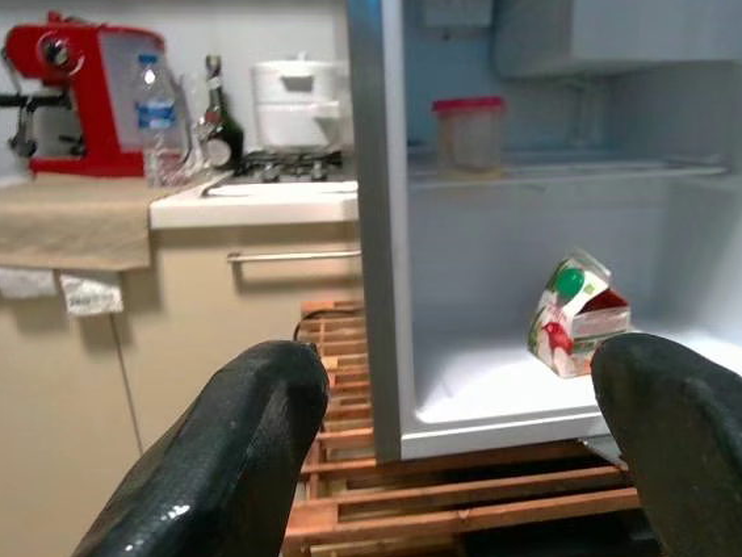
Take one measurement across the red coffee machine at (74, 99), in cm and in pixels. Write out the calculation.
Actual span ≈ 28.0 cm
Opposite edges: (61, 172), (88, 22)
Span in pixels = √((88 - 61)² + (172 - 22)²) = 152 px
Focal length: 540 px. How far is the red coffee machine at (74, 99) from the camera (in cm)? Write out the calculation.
Depth = focal length × actual span / span in pixels = 540 × 28.0 / 152 = 99.5 cm
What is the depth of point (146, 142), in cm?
90.4
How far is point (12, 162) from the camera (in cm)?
111.6
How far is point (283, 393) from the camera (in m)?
0.081
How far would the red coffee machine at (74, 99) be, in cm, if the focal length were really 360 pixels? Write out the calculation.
Depth = focal length × actual span / span in pixels = 360 × 28.0 / 152 = 66.3 cm
